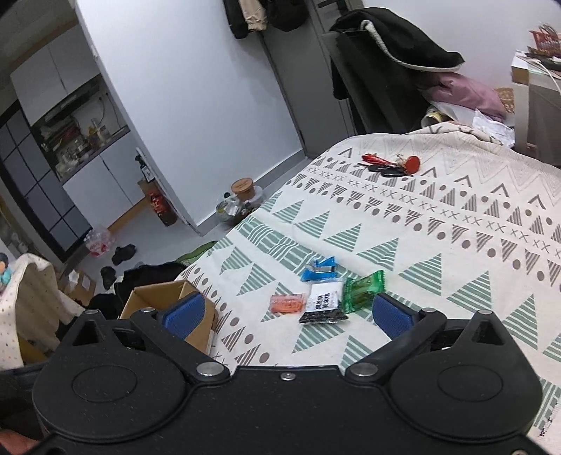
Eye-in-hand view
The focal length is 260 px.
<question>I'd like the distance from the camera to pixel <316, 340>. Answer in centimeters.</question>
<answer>33.1 centimeters from the camera.</answer>
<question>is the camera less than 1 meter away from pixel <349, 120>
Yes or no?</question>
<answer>no</answer>
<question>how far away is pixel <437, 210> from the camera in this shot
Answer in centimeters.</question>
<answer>Roughly 41.5 centimeters from the viewpoint.</answer>
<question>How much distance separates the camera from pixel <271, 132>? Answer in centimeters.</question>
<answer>Its depth is about 161.4 centimeters.</answer>
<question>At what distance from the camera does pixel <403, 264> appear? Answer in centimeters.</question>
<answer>Estimated at 36.1 centimeters.</answer>
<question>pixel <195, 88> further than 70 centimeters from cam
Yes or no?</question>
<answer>yes</answer>
